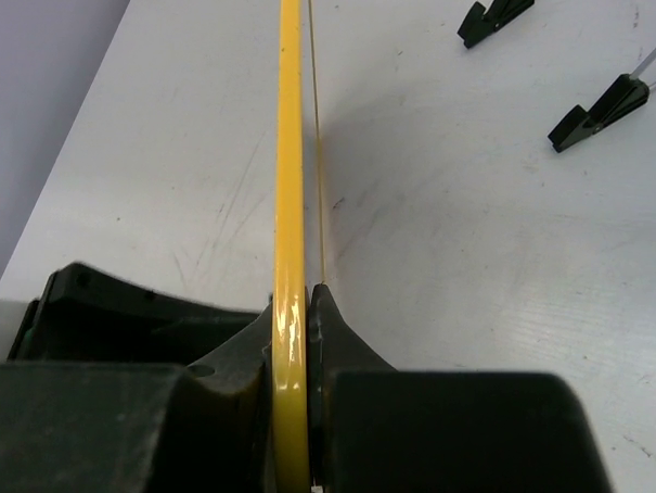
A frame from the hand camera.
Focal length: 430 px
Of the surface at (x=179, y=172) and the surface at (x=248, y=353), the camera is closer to the surface at (x=248, y=353).
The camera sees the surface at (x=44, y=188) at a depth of 73.4 centimeters.
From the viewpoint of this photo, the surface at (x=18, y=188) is 75.0 centimeters away.
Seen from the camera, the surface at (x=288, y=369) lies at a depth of 8.6 centimeters.
